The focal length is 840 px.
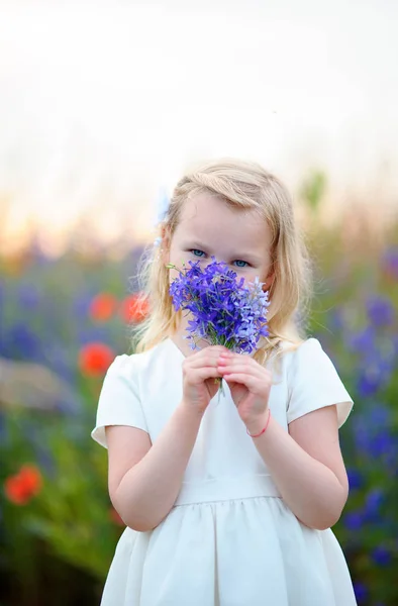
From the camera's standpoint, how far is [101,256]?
491 centimetres

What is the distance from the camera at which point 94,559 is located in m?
3.69

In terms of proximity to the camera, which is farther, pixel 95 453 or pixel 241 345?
pixel 95 453

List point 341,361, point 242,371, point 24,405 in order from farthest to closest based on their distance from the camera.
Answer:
point 24,405, point 341,361, point 242,371

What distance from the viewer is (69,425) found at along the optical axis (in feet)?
13.6

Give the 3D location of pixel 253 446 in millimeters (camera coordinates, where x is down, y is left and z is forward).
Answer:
(351, -132, 2059)

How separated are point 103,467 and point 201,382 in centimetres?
189

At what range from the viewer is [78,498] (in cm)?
380

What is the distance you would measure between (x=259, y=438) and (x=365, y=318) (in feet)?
6.84

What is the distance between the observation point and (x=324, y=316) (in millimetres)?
3783

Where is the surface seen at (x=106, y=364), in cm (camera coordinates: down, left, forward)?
(26, 40, 366)

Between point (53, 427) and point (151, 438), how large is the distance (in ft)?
7.41

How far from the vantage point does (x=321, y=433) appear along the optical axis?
2.05m

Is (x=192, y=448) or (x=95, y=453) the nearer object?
(x=192, y=448)

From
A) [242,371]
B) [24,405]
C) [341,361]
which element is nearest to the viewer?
[242,371]

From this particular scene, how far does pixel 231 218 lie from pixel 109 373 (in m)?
0.54

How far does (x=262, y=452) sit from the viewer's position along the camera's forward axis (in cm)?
191

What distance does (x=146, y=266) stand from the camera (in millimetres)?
2527

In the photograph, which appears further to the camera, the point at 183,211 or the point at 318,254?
the point at 318,254

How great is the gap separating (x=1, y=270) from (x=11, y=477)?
57.5 inches

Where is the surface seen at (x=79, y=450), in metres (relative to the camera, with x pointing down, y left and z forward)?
(0.70, 0.56, 3.99)

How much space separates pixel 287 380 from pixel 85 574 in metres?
2.52

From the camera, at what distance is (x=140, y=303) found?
8.11ft
